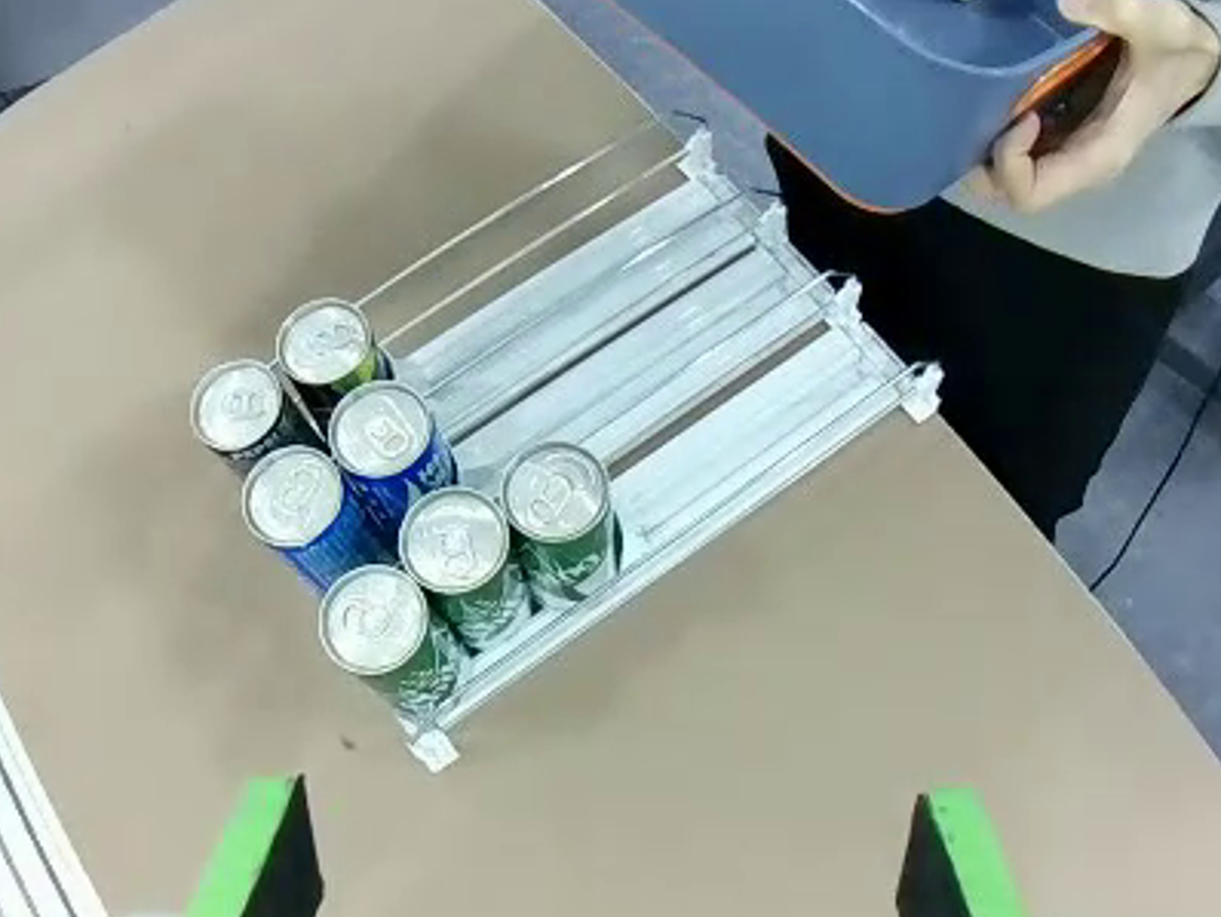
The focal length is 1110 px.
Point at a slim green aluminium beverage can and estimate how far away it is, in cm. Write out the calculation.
Location: (553, 483)
Edge pixels: (517, 537), (611, 508)
Apparent size = sqrt((611 - 517)**2 + (537 - 508)**2) = 98 px
Real size ~ 4.6 cm
Depth = focal length * real size / apparent size = 1110 * 4.6 / 98 = 52.1 cm
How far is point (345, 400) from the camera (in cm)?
57.9
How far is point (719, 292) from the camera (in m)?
0.702
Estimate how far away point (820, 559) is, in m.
0.643
